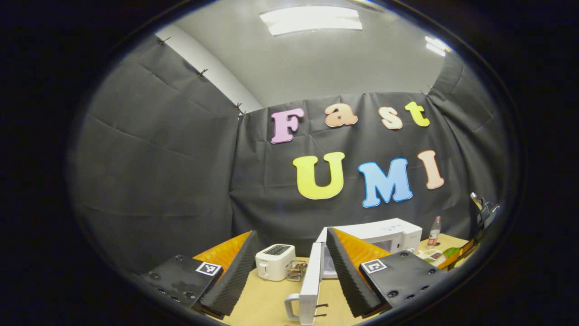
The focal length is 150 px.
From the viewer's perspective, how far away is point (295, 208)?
0.889 metres

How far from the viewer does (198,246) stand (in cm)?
61.8

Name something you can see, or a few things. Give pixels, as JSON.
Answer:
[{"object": "small clear container", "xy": [296, 270]}]

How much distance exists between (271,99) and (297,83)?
2.418 ft

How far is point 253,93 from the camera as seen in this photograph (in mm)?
2615

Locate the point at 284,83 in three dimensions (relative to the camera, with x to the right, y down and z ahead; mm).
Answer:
(-100, -1759, 2335)

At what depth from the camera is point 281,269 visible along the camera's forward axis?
479 mm

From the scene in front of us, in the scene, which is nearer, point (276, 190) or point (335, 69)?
point (276, 190)

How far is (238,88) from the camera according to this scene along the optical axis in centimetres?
218.1

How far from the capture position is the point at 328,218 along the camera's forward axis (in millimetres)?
809

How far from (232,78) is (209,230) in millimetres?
2677

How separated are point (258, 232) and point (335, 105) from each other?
1303 millimetres

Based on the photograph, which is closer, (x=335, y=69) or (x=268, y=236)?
(x=268, y=236)

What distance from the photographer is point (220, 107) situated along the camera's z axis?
43.61 inches

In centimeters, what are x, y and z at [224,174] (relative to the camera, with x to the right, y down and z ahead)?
(-50.3, 8.3, 103.0)

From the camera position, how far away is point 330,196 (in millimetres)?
855

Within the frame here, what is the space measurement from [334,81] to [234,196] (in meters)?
2.584

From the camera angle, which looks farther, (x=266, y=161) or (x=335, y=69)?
(x=335, y=69)
